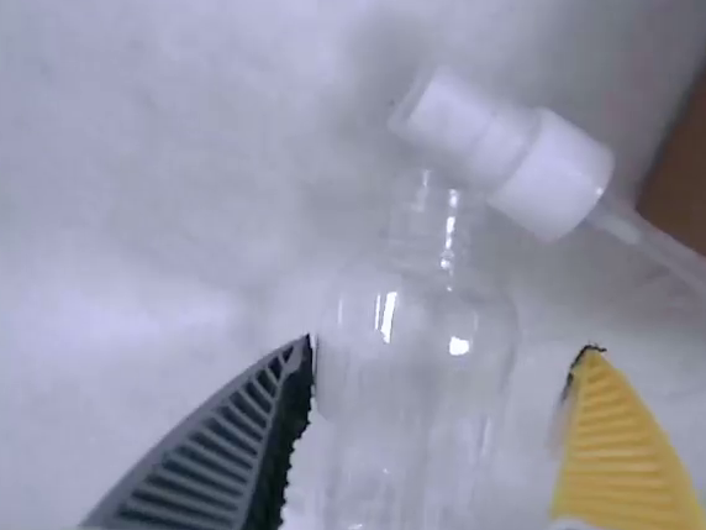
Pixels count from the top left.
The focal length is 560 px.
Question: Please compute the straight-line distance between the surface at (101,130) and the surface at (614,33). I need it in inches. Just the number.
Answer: 4.6

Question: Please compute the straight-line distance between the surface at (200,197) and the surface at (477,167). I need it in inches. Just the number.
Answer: 2.6

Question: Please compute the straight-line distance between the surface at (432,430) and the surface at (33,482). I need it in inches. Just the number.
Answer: 4.4

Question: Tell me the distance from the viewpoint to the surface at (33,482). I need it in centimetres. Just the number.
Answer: 15.7

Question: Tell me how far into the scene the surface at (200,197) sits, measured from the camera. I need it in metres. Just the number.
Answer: 0.133

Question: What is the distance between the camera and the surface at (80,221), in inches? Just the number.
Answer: 5.3

